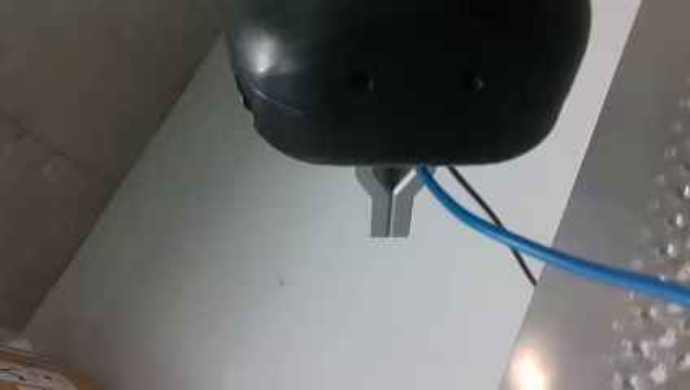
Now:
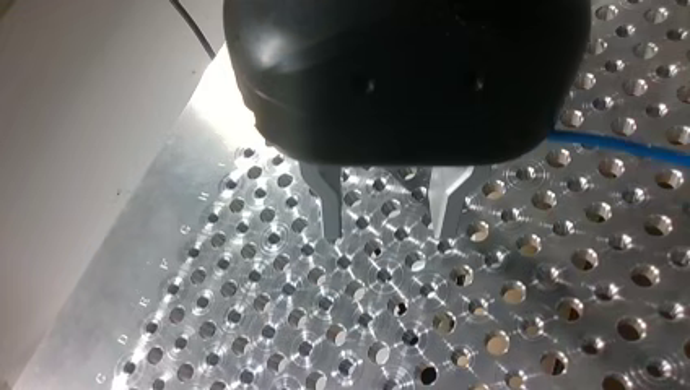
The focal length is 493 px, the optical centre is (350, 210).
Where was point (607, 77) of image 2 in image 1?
out of view
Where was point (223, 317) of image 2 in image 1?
out of view
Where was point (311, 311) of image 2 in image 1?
out of view
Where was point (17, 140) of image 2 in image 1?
[185, 230]
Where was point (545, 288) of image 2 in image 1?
out of view
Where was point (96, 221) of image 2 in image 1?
[263, 311]
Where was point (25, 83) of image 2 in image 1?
[189, 177]
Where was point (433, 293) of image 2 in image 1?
out of view
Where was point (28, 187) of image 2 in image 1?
[198, 275]
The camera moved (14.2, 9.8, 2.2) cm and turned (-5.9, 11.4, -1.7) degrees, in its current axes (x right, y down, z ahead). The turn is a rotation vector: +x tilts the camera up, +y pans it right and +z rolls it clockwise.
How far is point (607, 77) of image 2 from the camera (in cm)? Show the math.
Same point in image 1: out of view, so can't triangulate
Depth ≈ 21.2 cm
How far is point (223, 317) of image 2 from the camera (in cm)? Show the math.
Same point in image 1: out of view, so can't triangulate
Depth ≈ 22.7 cm
